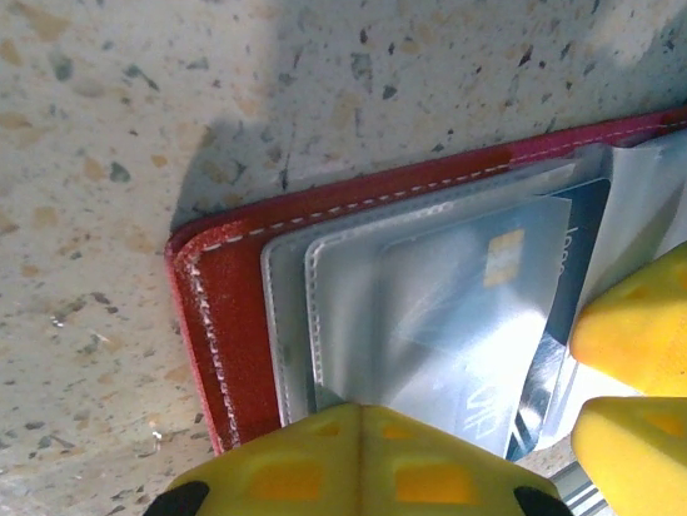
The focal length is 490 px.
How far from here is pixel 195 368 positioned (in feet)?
0.24

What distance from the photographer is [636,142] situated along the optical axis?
101 mm

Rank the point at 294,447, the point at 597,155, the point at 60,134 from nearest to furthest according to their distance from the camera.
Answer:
the point at 60,134, the point at 294,447, the point at 597,155

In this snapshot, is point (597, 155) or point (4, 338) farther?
point (597, 155)

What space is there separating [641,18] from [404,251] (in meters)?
0.06

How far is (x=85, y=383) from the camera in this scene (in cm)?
6.9

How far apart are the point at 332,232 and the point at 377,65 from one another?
0.02 meters

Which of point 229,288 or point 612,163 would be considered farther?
point 612,163

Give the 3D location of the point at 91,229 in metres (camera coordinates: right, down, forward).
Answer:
(-0.030, -0.003, 0.058)

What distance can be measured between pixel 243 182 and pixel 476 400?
0.256 ft

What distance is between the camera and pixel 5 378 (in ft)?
0.21

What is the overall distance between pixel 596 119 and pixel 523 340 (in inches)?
1.95

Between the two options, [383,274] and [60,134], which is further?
[383,274]

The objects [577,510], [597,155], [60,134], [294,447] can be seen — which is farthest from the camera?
[577,510]

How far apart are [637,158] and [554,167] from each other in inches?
0.94

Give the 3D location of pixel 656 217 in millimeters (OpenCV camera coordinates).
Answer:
(75, -10, 115)

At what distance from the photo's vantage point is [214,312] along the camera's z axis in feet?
0.23

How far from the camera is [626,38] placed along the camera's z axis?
3.39 inches

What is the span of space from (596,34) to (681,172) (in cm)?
4.9

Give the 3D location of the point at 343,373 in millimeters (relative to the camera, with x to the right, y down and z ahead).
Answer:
(0, 20, 86)

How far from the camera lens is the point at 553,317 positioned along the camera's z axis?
0.11 meters

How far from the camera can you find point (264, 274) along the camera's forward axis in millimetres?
70

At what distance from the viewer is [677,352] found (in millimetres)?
106
